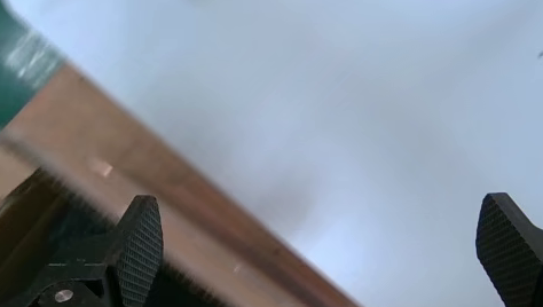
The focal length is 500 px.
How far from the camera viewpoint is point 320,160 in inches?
17.30

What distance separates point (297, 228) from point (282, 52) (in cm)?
15.6

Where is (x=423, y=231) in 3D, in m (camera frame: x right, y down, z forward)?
(0.136, 0.070, 0.440)

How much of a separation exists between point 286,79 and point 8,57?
0.277m

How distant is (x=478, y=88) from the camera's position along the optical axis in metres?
0.458

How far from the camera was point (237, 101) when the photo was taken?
0.439 meters

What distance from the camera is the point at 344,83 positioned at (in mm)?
450

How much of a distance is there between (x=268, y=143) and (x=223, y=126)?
0.042m

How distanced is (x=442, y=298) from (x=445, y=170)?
0.116 m

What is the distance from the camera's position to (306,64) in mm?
448

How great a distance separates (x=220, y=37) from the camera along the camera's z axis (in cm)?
44.0

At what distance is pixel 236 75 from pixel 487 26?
0.237m

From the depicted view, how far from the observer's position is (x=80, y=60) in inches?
16.62

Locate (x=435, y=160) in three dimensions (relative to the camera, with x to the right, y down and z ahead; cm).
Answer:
(14.8, 0.7, 44.7)

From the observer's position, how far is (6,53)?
49.5 centimetres

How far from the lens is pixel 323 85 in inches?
17.65

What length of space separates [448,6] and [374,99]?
11.2cm

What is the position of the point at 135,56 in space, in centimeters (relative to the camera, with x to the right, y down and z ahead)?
(-11.5, -8.2, 42.9)
